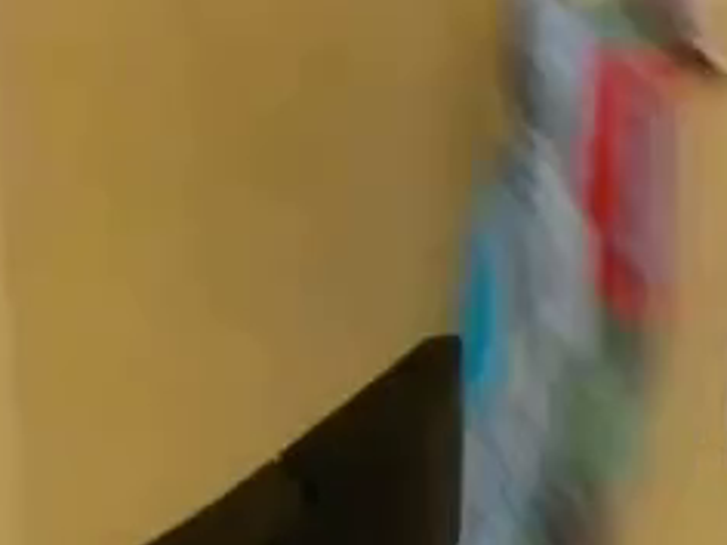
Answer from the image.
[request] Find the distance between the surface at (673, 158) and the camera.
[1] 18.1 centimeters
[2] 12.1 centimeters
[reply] 2
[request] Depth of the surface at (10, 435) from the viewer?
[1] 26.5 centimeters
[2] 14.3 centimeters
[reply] 2
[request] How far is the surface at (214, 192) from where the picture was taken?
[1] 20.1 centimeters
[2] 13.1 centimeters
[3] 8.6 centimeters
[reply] 2
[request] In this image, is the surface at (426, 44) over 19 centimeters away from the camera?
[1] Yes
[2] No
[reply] 2
